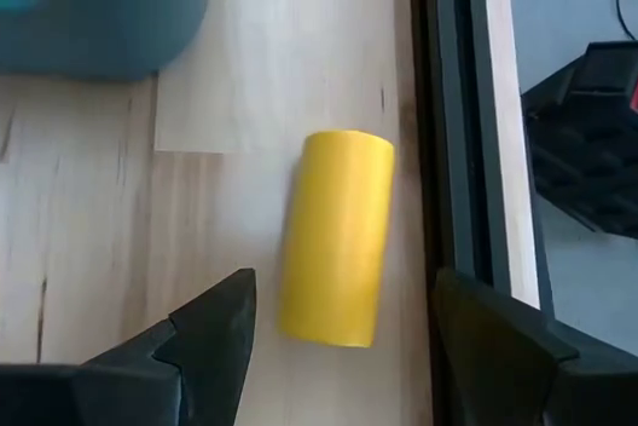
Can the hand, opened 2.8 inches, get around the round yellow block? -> yes
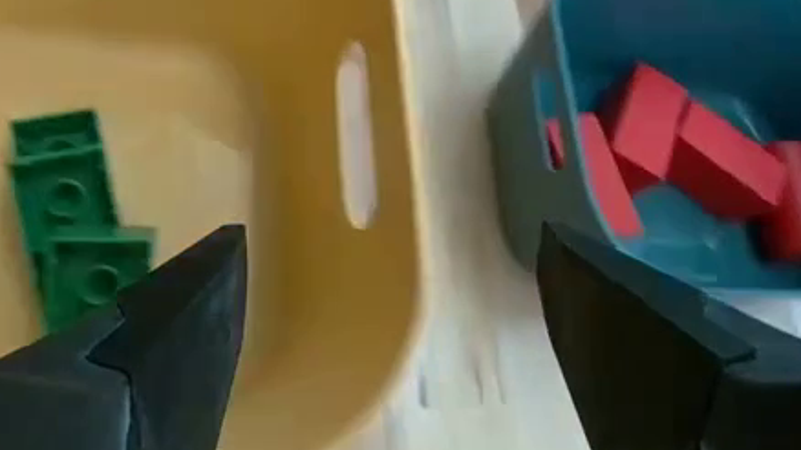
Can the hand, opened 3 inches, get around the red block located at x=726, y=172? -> yes
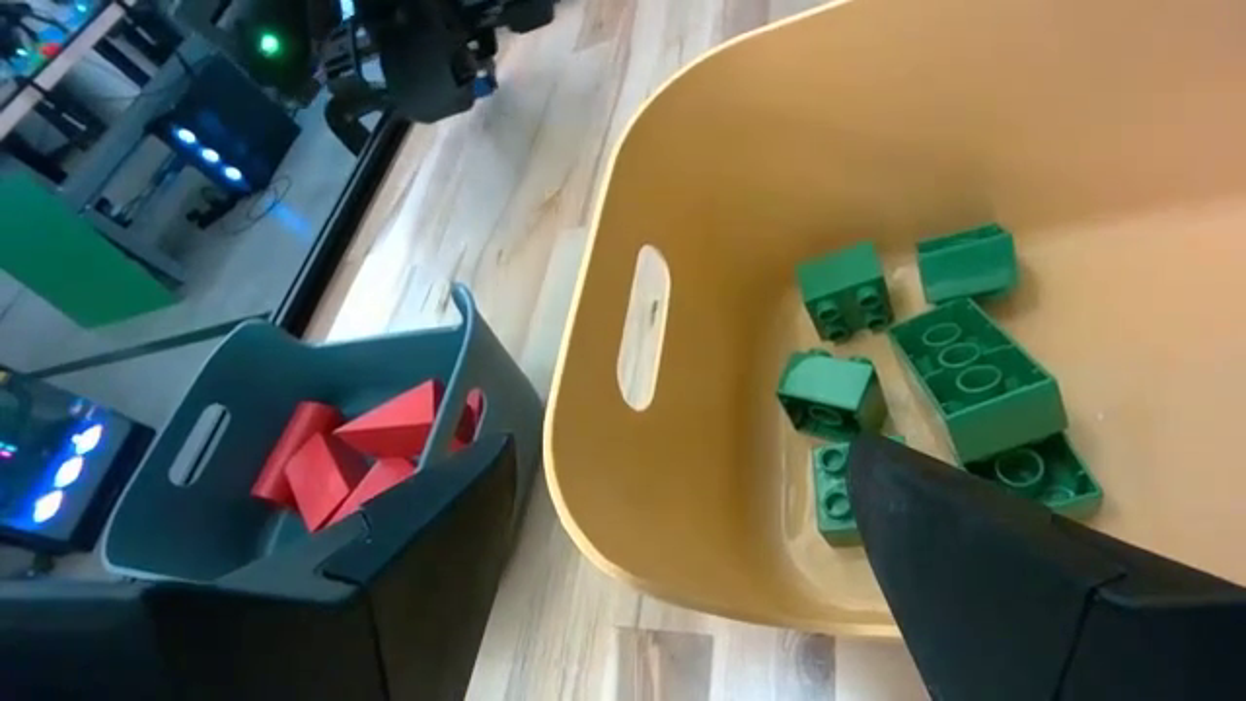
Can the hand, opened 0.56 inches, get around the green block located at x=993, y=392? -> no
